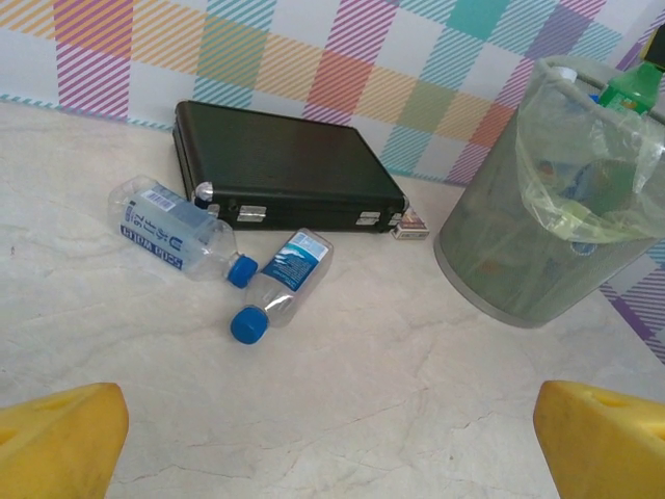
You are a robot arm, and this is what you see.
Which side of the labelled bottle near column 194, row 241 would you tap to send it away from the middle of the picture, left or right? right
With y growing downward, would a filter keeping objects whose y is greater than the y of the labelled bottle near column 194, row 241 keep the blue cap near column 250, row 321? yes
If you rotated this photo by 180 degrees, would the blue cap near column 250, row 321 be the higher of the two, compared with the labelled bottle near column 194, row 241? yes
